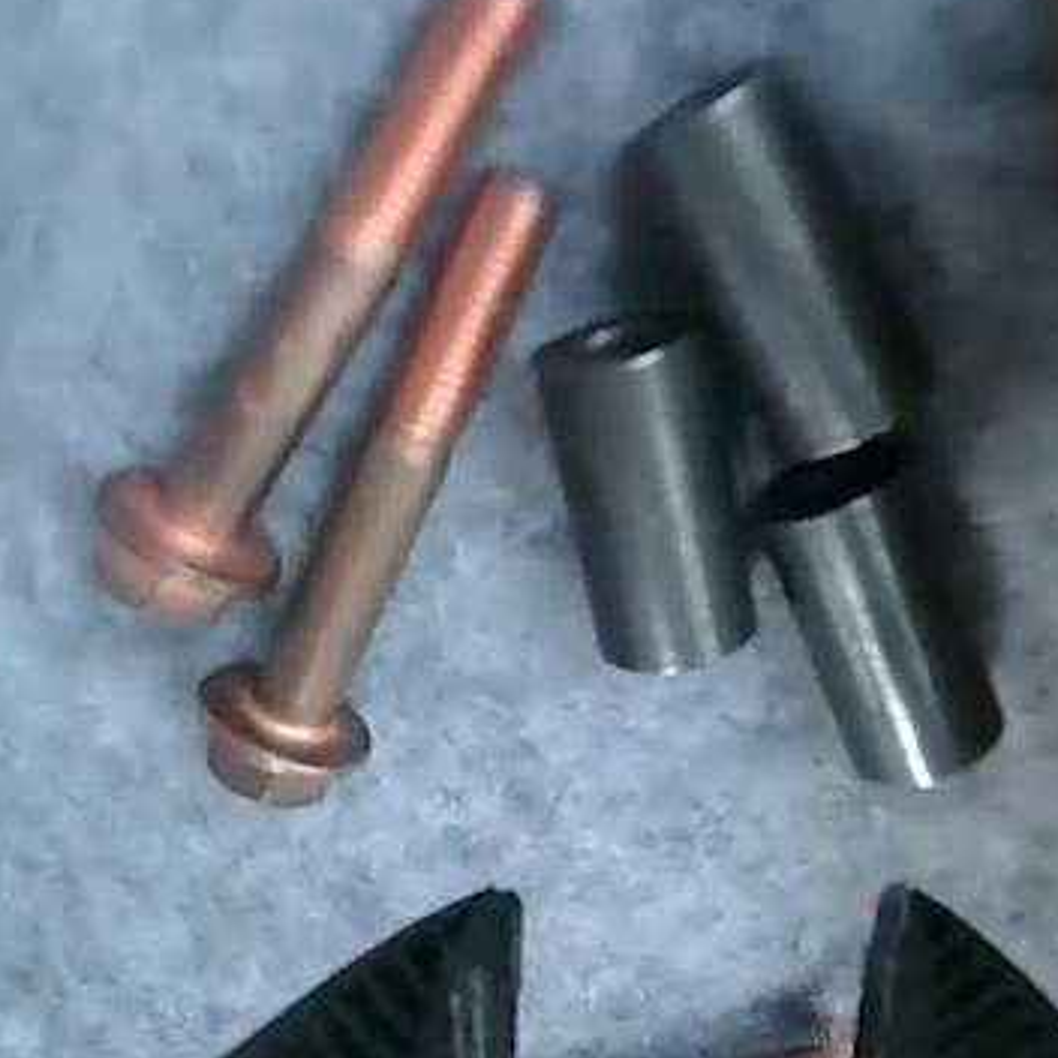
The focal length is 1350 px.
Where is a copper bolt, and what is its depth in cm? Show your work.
Location: (287, 728)
Opposite edges: (242, 795), (537, 261)
Size in the image = √((537 - 242)² + (795 - 261)²) = 610 px
Real size ≈ 6.8 cm
Distance from the camera = focal length × real size / size in the image = 1350 × 6.8 / 610 = 15.0 cm
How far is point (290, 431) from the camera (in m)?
0.143
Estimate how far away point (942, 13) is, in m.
0.128
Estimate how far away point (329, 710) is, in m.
0.157
